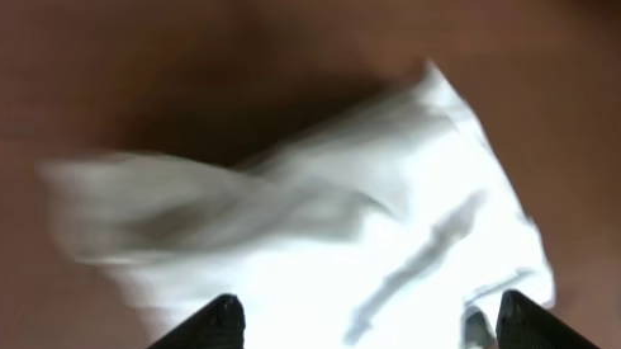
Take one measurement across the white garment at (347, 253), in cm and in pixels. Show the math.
Actual size ≈ 22.9 cm
Opposite edges: (140, 308), (521, 209)
Apparent size = √((521 - 140)² + (308 - 209)²) = 394 px
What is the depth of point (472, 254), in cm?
23.0
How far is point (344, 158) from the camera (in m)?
0.197
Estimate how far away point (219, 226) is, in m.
0.168
